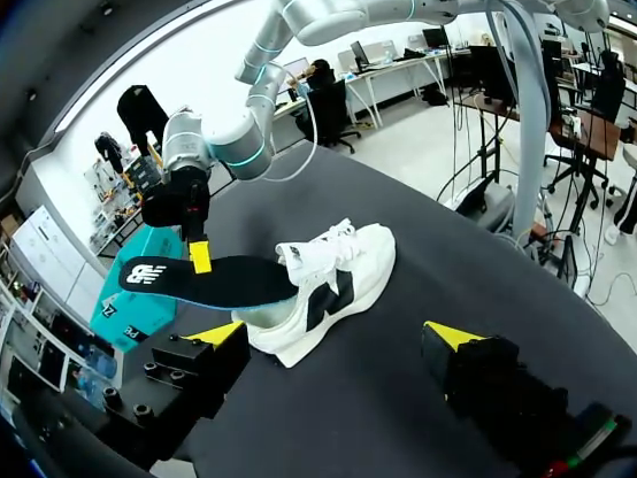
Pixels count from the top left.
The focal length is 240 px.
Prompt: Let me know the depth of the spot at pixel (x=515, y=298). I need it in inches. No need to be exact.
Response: 10

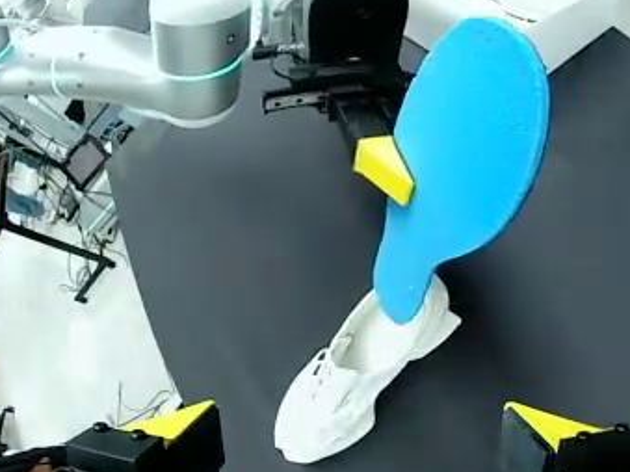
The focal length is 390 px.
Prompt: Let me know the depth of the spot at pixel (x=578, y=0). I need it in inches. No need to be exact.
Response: 15

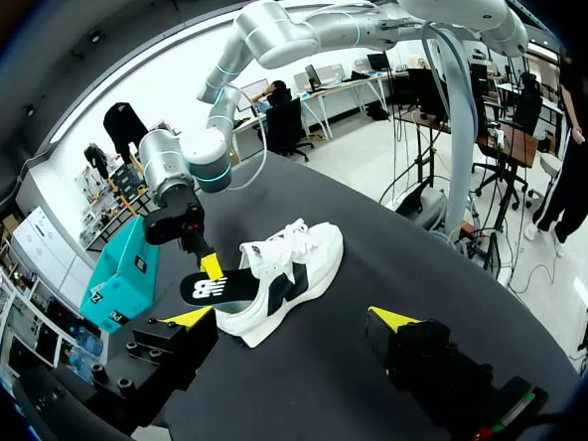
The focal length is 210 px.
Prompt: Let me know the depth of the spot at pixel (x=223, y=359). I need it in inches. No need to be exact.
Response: 12

